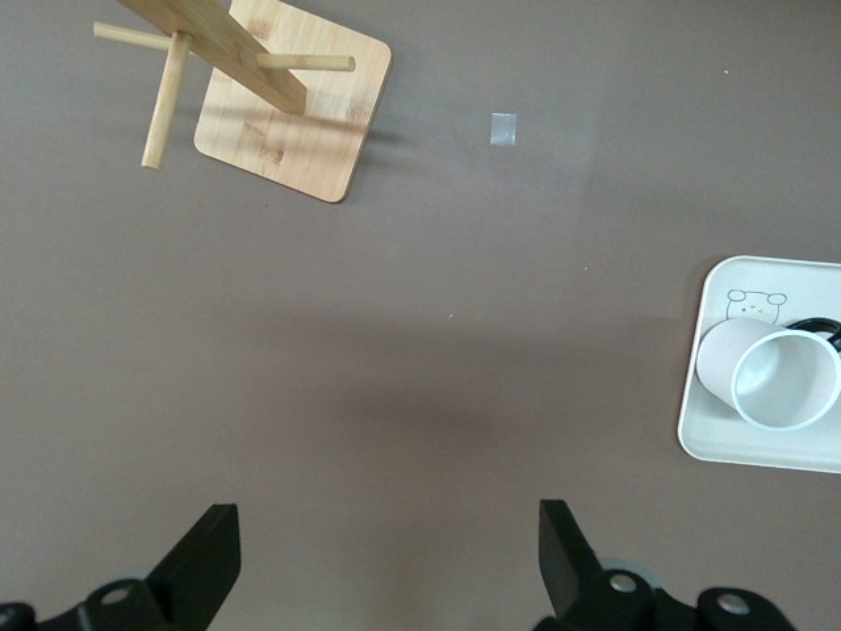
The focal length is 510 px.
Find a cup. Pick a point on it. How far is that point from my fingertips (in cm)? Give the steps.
Where the fingertips would meet: pixel (392, 513), depth ≈ 16.4 cm
Cup: pixel (775, 373), depth ≈ 52.6 cm
Forward = object depth − fingertip depth = 52.6 − 16.4 = 36.2 cm
Right of the fingertips ≈ 37.7 cm
Down from the fingertips ≈ -0.7 cm
Distance = √(forward² + right² + down²) = √(36.2² + 37.7² + (-0.7)²) = 52.3 cm
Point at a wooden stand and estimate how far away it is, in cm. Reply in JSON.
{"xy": [287, 112], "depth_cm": 49.3}
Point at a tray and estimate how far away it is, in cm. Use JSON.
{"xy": [783, 292], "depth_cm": 51.5}
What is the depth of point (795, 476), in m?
0.550
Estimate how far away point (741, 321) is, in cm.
50.3
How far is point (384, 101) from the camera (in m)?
0.499
